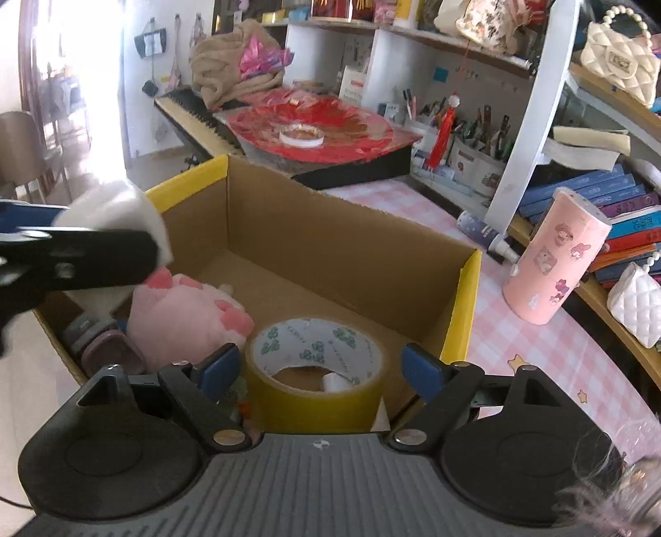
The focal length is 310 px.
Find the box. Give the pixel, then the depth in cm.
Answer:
(463, 306), 16.8 cm

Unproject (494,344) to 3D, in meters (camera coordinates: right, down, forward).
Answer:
(0.189, 0.075, 0.290)

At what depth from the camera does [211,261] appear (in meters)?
0.313

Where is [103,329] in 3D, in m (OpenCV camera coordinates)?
(-0.122, 0.031, 0.142)

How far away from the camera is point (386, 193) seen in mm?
504

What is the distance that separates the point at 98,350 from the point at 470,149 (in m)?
0.674

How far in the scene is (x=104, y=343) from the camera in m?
0.136

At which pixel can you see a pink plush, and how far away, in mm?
(186, 318), 164 mm

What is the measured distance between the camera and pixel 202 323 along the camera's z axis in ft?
0.538

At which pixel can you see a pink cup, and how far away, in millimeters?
[554,260], 270 millimeters

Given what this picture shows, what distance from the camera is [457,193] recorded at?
0.560 meters

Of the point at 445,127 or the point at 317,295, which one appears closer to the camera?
the point at 317,295

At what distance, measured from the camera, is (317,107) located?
0.603 metres

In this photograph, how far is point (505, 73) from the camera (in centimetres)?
51.5

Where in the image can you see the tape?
(316, 372)

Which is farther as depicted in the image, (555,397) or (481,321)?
(481,321)

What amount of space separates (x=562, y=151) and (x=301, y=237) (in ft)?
1.337

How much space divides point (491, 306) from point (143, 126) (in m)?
2.491

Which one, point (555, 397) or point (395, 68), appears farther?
point (395, 68)

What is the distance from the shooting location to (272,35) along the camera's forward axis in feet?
2.746

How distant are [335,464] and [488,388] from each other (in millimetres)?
54
